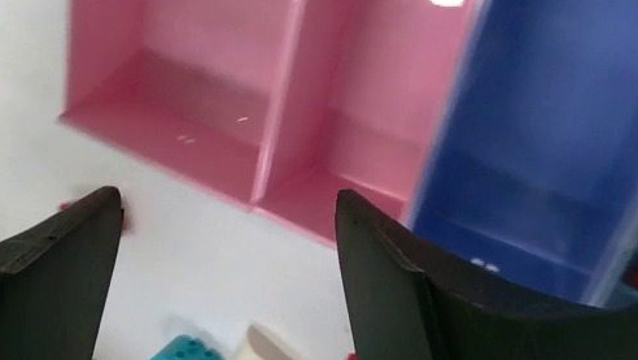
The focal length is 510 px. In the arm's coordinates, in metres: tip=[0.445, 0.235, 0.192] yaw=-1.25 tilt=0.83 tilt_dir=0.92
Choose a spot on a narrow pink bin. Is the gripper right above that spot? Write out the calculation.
Narrow pink bin: pixel (378, 59)
Where the gripper would land: (392, 114)
Error right in the picture ~ -0.010 m
Error up in the picture ~ 0.031 m
Picture right, in the arm's axes = (cos(yaw), sin(yaw)) = (cos(-1.25), sin(-1.25)) = (0.315, -0.949)
Picture up, in the arm's axes = (-sin(yaw), cos(yaw)) = (0.949, 0.315)
Move = error right * picture right + error up * picture up = -0.010 * (0.315, -0.949) + 0.031 * (0.949, 0.315) = (0.026, 0.019) m
New position = tip + move = (0.445, 0.235) + (0.026, 0.019) = (0.471, 0.254) m
Distance to move = sqrt(0.026**2 + 0.019**2) = 0.032 m
Lined up (within 0.02 m)? 0.032 >= 0.02, so no
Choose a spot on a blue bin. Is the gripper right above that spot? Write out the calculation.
Blue bin: pixel (546, 98)
Where the gripper would land: (392, 114)
Error right in the picture ~ 0.075 m
Error up in the picture ~ 0.015 m
Picture right, in the arm's axes = (cos(yaw), sin(yaw)) = (cos(-1.25), sin(-1.25)) = (0.315, -0.949)
Picture up, in the arm's axes = (-sin(yaw), cos(yaw)) = (0.949, 0.315)
Move = error right * picture right + error up * picture up = 0.075 * (0.315, -0.949) + 0.015 * (0.949, 0.315) = (0.038, -0.066) m
New position = tip + move = (0.445, 0.235) + (0.038, -0.066) = (0.483, 0.169) m
Distance to move = sqrt(0.038**2 + (-0.066)**2) = 0.076 m
Lined up (within 0.02 m)? 0.076 >= 0.02, so no
